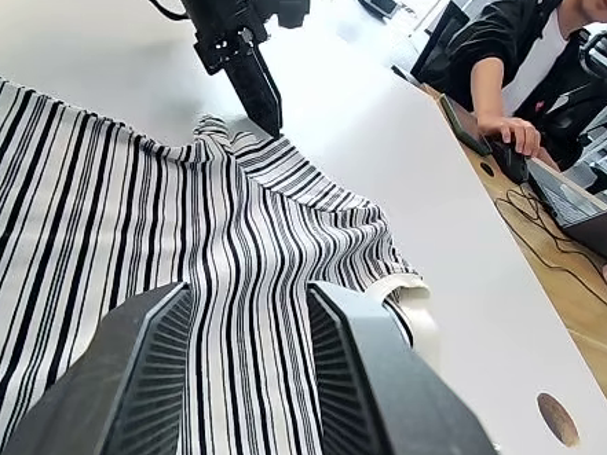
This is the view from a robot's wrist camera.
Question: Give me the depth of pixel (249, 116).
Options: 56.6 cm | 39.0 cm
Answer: 39.0 cm

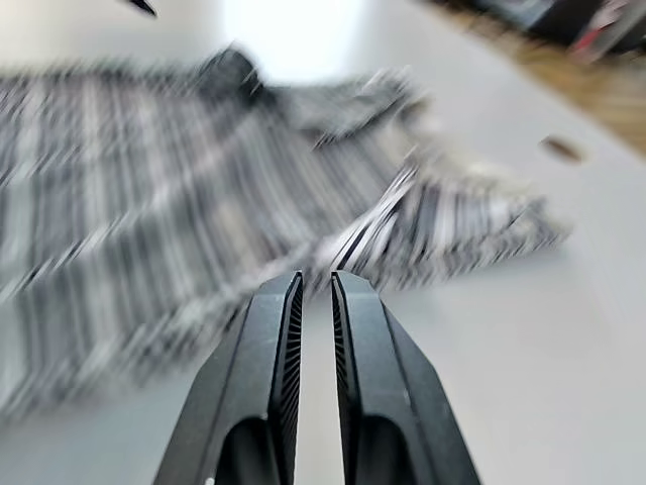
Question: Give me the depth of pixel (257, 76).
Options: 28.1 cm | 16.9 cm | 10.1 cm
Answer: 28.1 cm

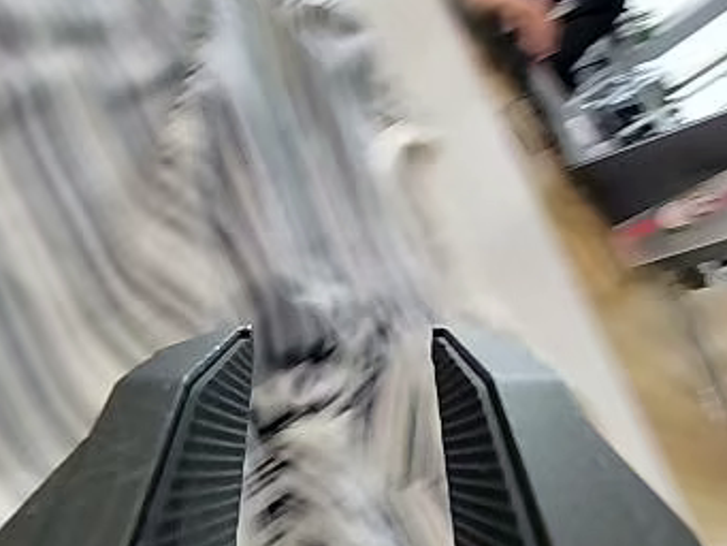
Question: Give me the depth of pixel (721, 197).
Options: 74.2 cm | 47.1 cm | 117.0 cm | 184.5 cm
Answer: 74.2 cm

